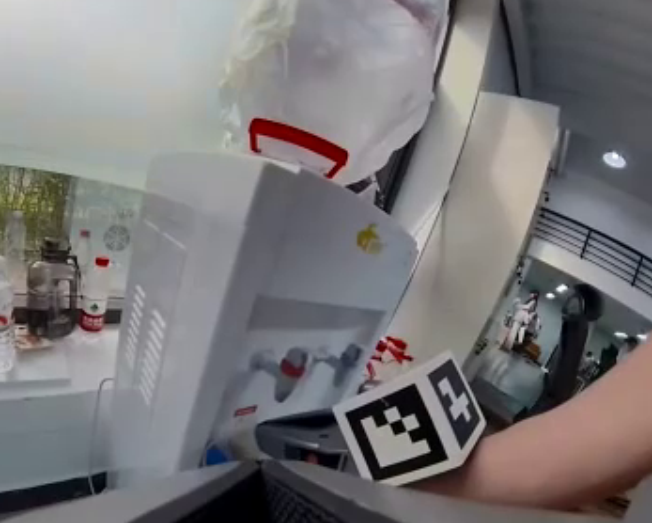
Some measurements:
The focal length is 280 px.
the spot at pixel (269, 305) distance from lens: 266 mm
the spot at pixel (423, 179) distance from lens: 1528 mm
the spot at pixel (286, 420) distance from lens: 249 mm
the spot at pixel (388, 258) distance from lens: 337 mm
the spot at pixel (288, 96) distance from lens: 284 mm
the spot at pixel (466, 155) distance from lens: 1428 mm
the spot at pixel (423, 179) → the spot at pixel (81, 271) length: 1546 mm
viewer distance to the spot at pixel (81, 271): 548 mm
